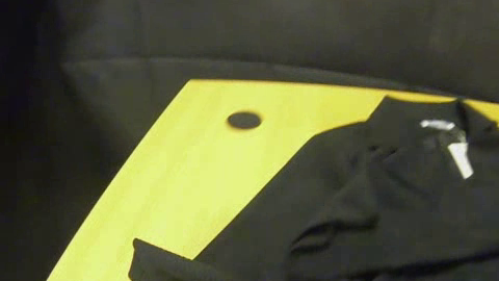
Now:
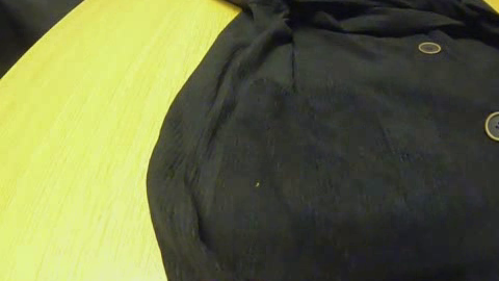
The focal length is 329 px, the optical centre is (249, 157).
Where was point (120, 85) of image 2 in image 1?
out of view
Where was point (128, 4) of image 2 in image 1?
[214, 145]
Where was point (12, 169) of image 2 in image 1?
out of view
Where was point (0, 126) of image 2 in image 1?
out of view
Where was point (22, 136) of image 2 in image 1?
out of view
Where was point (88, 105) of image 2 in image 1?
out of view
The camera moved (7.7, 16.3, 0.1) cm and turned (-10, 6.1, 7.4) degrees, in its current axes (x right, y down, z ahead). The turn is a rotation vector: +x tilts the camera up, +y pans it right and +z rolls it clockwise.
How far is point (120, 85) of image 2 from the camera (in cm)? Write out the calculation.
Same point in image 1: out of view, so can't triangulate
Estimated depth ≈ 24.6 cm
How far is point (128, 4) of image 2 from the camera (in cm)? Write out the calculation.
Same point in image 1: (214, 145)
Lens distortion: too large to triangulate
Estimated depth ≈ 39.1 cm
